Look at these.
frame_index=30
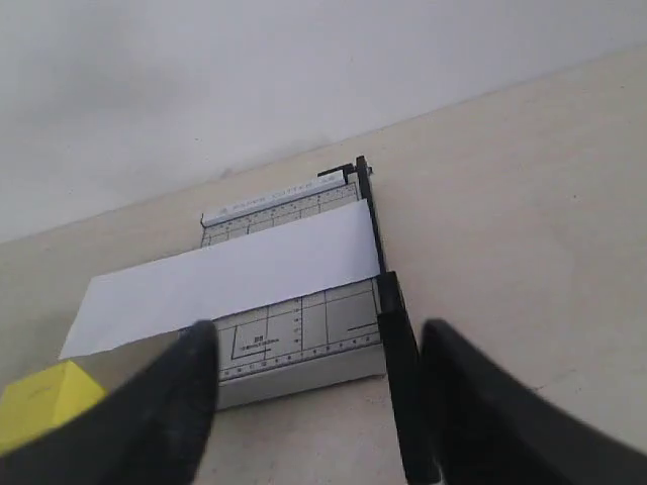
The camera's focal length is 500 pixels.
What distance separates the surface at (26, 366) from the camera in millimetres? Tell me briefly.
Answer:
Somewhere near 524 millimetres.
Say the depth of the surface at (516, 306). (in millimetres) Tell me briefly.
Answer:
Around 383 millimetres.
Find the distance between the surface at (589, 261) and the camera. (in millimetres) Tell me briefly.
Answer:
Close to 391 millimetres.
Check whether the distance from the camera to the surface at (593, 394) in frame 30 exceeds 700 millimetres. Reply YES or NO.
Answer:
NO.
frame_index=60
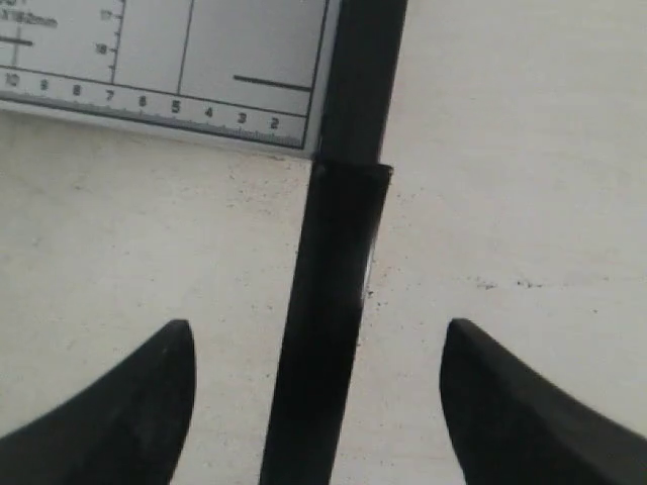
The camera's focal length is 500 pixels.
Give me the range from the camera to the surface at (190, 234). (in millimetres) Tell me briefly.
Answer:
About 191 millimetres.
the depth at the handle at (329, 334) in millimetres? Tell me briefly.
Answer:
Its depth is about 101 millimetres.
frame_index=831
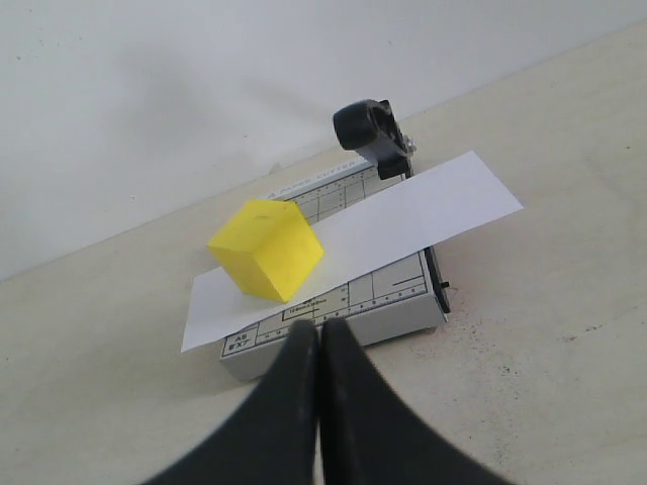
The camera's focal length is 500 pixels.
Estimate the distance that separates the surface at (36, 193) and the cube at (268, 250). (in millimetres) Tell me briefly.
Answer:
Around 547 millimetres, point to point.
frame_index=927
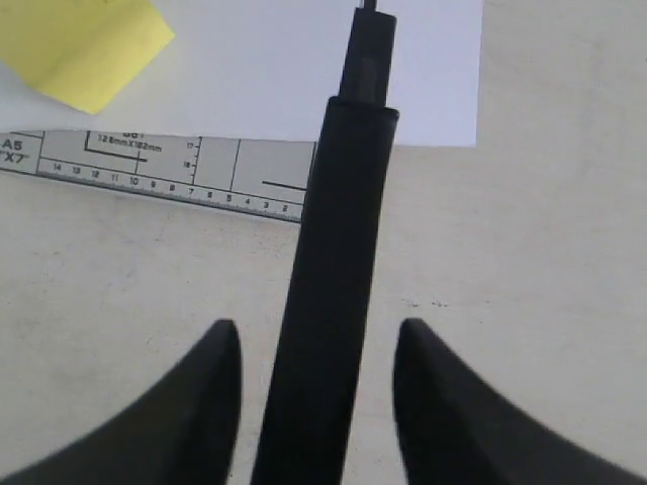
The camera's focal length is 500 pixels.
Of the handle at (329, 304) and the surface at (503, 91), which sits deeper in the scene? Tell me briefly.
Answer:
The surface at (503, 91) is further.
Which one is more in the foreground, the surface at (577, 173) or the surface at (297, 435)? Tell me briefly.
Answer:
Going with the surface at (297, 435).
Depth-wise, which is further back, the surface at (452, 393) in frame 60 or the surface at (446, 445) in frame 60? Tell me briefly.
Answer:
The surface at (446, 445) in frame 60 is the more distant one.
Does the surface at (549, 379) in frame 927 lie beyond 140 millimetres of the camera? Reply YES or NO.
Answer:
YES.
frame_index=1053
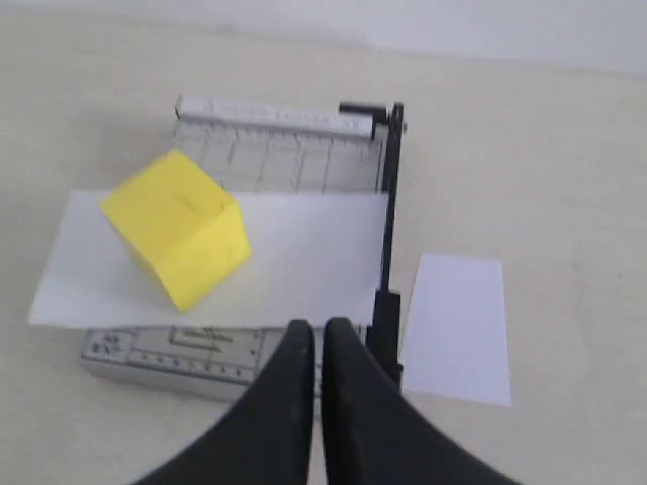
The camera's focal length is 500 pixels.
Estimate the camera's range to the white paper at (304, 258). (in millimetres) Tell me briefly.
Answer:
Close to 354 millimetres.
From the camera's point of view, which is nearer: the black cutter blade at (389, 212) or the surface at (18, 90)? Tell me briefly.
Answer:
Closer: the black cutter blade at (389, 212)
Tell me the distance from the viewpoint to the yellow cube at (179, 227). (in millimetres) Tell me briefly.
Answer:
Roughly 300 millimetres from the viewpoint.
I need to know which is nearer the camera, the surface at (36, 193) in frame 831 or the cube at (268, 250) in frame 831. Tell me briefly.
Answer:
The nearer one is the cube at (268, 250) in frame 831.
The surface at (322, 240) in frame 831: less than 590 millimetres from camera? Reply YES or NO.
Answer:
YES.
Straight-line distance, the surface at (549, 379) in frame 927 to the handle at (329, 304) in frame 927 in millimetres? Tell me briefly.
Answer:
Approximately 259 millimetres.
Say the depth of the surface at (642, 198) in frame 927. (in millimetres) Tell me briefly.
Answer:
It's 301 millimetres away.
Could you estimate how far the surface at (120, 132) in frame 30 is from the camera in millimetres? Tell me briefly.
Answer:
I'd estimate 661 millimetres.
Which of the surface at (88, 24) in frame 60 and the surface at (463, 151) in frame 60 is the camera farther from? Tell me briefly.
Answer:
The surface at (463, 151) in frame 60 is the farther one.
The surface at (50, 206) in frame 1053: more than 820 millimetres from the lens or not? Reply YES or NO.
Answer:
NO.
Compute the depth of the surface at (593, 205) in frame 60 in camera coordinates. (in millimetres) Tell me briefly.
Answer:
186 millimetres.
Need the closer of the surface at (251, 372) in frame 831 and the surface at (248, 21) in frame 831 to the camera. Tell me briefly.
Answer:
It's the surface at (251, 372) in frame 831.
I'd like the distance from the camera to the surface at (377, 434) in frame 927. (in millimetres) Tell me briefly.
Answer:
Maybe 302 millimetres.
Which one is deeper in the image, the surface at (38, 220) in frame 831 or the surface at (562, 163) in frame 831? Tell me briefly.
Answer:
I'd go with the surface at (38, 220) in frame 831.
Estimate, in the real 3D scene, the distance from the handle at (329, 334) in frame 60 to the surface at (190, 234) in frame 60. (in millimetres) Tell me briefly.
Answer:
My estimate is 106 millimetres.
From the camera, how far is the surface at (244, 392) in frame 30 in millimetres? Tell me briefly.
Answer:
380 millimetres, roughly.
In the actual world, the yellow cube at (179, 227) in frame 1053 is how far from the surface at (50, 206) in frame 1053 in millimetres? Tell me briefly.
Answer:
approx 210 millimetres
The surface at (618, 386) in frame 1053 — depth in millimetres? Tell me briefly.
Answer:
Roughly 338 millimetres.
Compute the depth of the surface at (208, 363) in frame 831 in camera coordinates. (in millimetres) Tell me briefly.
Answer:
465 millimetres from the camera.
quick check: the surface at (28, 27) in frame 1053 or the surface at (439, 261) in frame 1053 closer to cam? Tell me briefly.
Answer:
The surface at (439, 261) in frame 1053 is nearer the lens.
